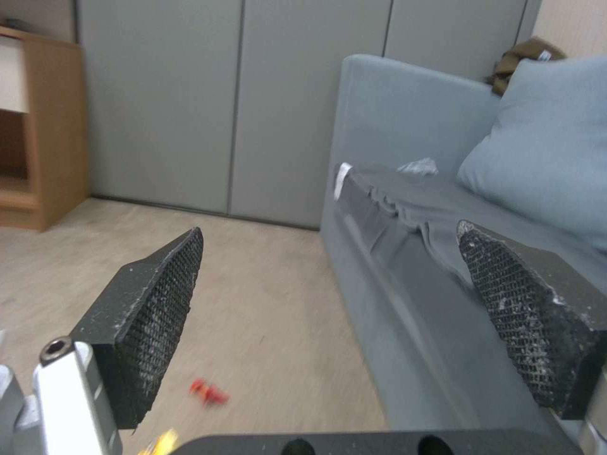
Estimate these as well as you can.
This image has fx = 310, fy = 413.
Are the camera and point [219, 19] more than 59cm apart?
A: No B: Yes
B: Yes
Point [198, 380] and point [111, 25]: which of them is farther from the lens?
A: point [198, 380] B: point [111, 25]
B: point [111, 25]
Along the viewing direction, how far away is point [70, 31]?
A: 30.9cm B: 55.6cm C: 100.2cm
C: 100.2cm
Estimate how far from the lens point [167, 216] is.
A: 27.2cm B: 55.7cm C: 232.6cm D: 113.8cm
D: 113.8cm
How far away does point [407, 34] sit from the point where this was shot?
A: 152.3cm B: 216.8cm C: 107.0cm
C: 107.0cm
